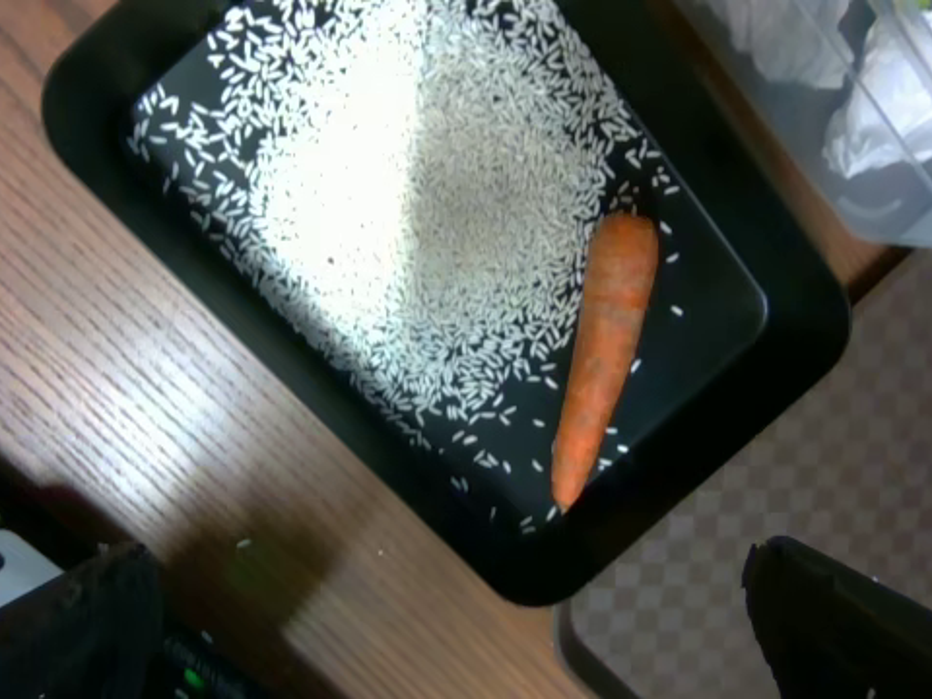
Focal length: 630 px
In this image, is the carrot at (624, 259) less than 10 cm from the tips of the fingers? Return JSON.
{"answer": false}
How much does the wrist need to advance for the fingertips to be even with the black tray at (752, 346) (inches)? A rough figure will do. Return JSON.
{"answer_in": 8}
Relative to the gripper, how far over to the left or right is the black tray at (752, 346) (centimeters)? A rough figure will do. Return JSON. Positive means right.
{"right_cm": 14}
